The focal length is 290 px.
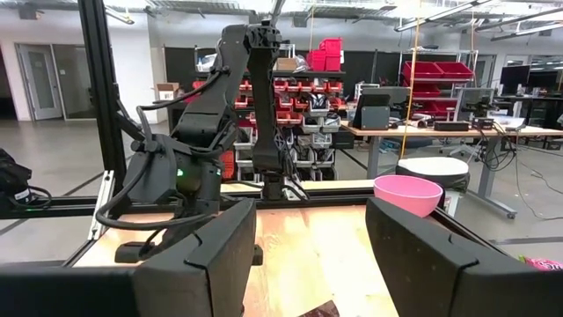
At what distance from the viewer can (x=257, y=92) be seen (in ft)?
1.923

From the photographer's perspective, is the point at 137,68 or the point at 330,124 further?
the point at 137,68

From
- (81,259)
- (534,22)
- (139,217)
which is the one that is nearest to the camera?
(81,259)

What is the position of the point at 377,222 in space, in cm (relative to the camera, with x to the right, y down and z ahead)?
(3.2, 2.1, 9.6)

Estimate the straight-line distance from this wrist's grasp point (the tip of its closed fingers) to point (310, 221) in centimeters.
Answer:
55.0

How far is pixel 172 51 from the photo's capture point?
4.499m

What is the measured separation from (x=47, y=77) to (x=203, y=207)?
6.602 metres

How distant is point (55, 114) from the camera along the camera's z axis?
5.336 meters

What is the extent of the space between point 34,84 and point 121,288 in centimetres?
693.7

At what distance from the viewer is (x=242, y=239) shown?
84 mm

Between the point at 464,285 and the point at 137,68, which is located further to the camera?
the point at 137,68

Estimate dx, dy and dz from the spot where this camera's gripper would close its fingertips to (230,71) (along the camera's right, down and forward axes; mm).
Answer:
(-90, -150, 318)

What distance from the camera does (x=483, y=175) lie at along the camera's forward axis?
108.13 inches

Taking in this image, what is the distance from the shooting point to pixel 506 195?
2.921 metres

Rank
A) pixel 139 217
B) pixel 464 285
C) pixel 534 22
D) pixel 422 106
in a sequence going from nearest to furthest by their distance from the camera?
1. pixel 464 285
2. pixel 139 217
3. pixel 422 106
4. pixel 534 22

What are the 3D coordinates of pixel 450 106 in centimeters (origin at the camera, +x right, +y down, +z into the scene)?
(263.4, -82.7, 444.1)

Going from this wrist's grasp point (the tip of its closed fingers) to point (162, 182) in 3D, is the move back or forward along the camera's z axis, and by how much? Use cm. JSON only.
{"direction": "forward", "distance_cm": 19.9}

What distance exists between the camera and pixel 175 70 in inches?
178.02

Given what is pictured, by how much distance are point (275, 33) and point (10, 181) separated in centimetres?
65.4

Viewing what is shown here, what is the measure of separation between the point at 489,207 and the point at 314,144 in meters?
1.812

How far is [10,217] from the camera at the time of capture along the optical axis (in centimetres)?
63.7

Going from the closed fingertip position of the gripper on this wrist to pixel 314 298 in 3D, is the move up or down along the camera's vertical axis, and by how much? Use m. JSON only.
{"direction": "down", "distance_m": 0.183}

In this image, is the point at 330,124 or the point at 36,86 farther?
the point at 36,86

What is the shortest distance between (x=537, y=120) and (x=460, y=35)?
193.4 centimetres

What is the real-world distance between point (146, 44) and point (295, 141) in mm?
4064

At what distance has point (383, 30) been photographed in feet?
16.696

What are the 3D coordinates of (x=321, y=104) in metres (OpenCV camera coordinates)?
(0.303, -0.433, 2.232)
